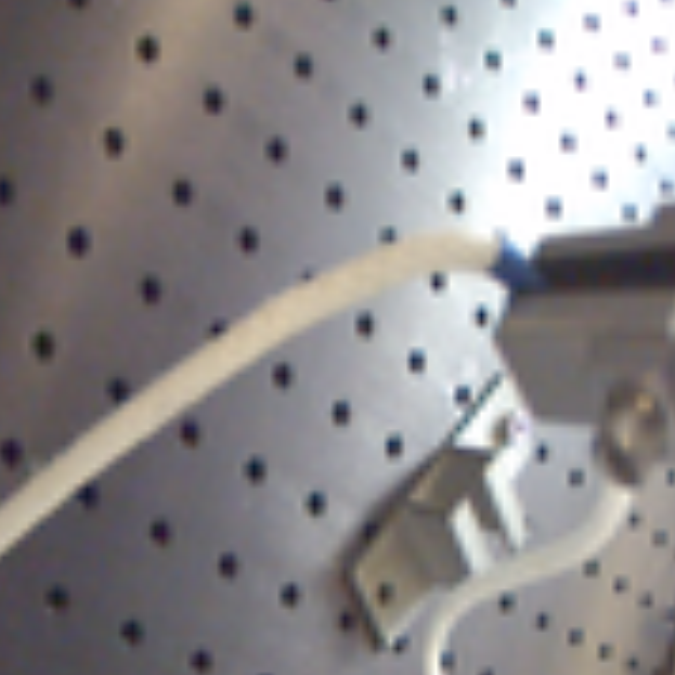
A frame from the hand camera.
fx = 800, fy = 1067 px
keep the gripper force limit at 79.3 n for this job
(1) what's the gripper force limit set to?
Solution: 79.3 n
(2) Quick one: depth of the metal bracket at column 451, row 534 (centimeters)? Leave out the unit.
Solution: 26.2
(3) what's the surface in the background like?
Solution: it's a shiny grey metal panel covered in rows of small holes.
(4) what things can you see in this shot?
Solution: two pale cables, a bent metal bracket, a grey block-like part, a panel with holes
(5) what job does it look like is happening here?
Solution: probably handling or routing a cable
(6) So how far away from us is the black perforated board at column 291, row 64 in this picture (centimeters)? Leave out the unit.
Solution: 25.6
